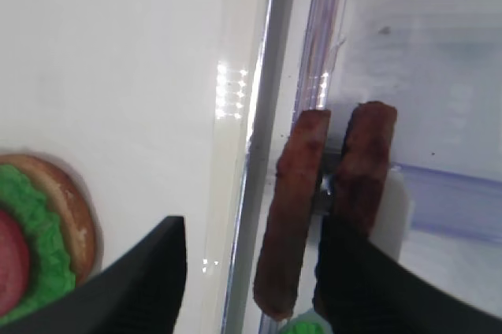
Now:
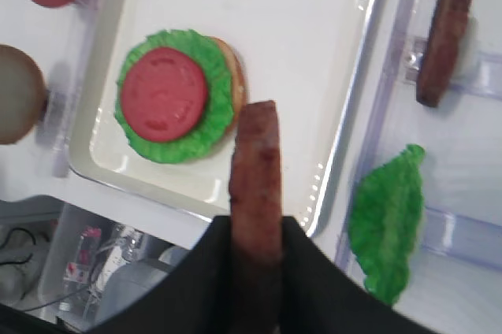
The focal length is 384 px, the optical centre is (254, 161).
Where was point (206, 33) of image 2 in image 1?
[17, 139]
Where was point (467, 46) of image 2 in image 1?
[393, 213]
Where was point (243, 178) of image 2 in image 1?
moved
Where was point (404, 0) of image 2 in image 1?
[301, 89]
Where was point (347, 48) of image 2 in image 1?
[227, 162]
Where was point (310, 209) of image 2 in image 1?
out of view
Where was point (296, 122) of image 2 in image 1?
hidden
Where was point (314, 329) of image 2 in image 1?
on the gripper
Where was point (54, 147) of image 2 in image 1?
out of view
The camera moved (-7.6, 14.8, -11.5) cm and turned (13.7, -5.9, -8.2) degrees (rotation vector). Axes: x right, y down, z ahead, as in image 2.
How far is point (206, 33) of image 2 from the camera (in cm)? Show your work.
Match in image 1: (17, 139)
Lens distortion: small
Corrected for the turn = (17, 139) rotated by (-13.7, 5.9, 8.2) degrees = (66, 201)
Parallax in y = 201 − 33 = 168 px
Pixels from centre = 201 − 161 = 40 px
Depth = (focal length × move down − pixels from centre × move ahead) / parallax = (384 × 14.8 − 40 × (-11.5)) / 168 = (5683.2 − (-460)) / 168 = 6143.2 / 168 = 36.6 cm
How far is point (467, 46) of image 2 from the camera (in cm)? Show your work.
Match in image 1: (393, 213)
Lens distortion: small
Corrected for the turn = (393, 213) rotated by (-13.7, 5.9, 8.2) degrees = (435, 342)
Parallax in y = 342 − 46 = 296 px
Pixels from centre = 342 − 161 = 181 px
Depth = (focal length × move down − pixels from centre × move ahead) / parallax = (384 × 14.8 − 181 × (-11.5)) / 296 = (5683.2 − (-2081.5)) / 296 = 7764.7 / 296 = 26.2 cm
